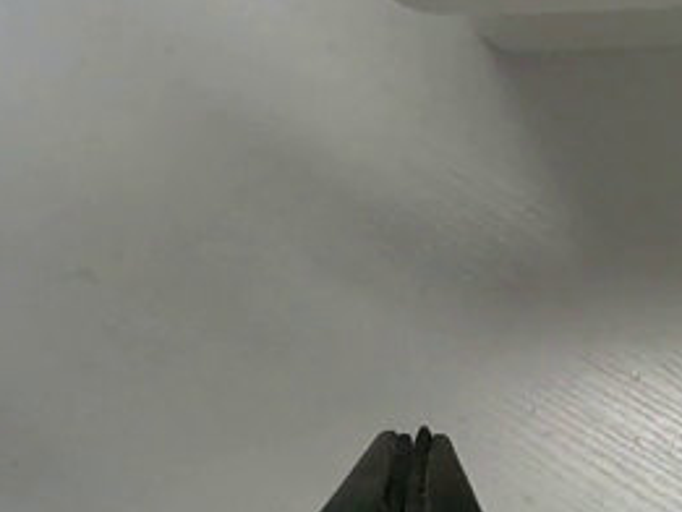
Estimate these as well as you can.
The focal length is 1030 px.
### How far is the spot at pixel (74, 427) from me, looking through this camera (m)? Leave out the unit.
0.40

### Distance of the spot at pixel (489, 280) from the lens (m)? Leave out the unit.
0.38

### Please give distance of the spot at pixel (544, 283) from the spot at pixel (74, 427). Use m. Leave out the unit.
0.19

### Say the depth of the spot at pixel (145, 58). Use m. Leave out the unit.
0.45

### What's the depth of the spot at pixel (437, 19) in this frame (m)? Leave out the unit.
0.42

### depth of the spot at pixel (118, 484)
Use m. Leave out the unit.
0.39

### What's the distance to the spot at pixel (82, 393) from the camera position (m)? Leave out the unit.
0.41

